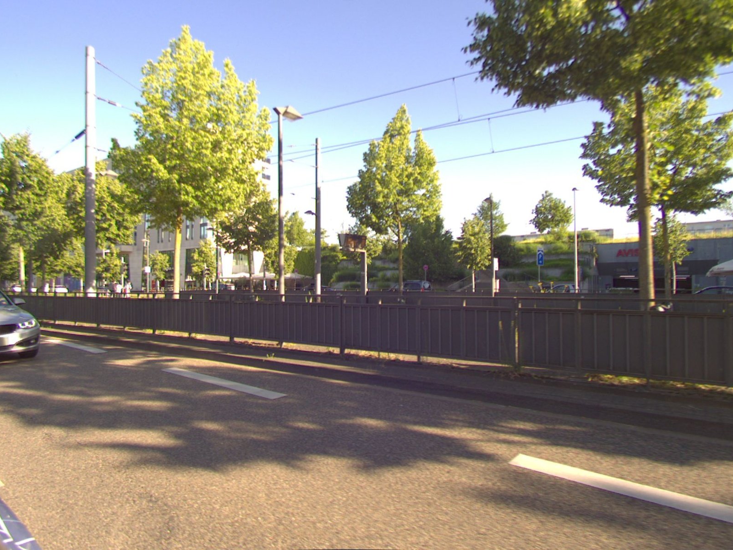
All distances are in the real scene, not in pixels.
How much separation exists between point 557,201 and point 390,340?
53822 mm

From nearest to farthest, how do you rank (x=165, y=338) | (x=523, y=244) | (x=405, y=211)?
(x=165, y=338) < (x=405, y=211) < (x=523, y=244)

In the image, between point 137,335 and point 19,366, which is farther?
point 137,335

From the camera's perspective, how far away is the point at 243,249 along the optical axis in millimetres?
27012

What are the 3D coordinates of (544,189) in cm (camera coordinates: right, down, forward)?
(2177, -1011, 5678)

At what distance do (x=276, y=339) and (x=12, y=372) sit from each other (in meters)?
4.52

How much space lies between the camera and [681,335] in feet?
16.3

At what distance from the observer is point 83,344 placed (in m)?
10.7

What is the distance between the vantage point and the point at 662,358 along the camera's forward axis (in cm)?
504

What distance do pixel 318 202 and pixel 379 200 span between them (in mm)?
5396

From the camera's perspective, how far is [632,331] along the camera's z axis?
523cm

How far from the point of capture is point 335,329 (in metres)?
7.64

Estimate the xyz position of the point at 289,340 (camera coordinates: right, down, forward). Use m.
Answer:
(-1.40, 1.16, 8.26)

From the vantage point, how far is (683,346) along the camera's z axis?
5000 mm

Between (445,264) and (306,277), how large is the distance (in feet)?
77.8

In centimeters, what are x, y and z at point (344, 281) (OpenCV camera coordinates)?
(-278, 76, 5593)

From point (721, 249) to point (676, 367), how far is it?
162ft

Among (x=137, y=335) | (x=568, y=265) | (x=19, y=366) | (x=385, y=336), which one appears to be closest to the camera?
(x=385, y=336)

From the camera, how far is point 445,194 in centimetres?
2115

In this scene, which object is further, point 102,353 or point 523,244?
point 523,244

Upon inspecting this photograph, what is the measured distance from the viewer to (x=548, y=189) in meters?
56.7

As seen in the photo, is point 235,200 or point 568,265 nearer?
point 235,200

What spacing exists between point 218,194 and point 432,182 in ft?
40.1
